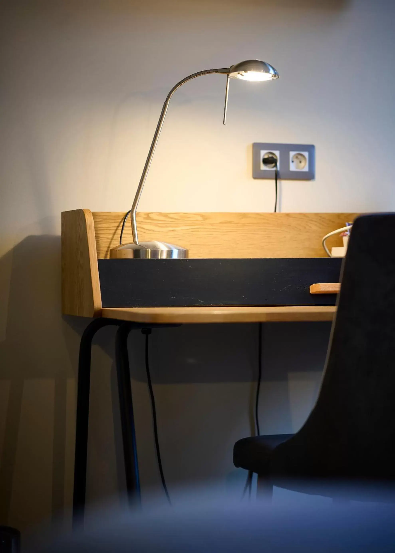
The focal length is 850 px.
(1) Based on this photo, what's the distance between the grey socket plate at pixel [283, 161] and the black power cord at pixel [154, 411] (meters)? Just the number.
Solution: 0.688
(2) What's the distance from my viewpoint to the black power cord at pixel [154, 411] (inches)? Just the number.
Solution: 79.0
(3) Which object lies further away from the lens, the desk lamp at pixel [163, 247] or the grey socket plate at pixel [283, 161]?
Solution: grey socket plate
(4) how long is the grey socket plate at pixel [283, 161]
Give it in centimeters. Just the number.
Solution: 15.5
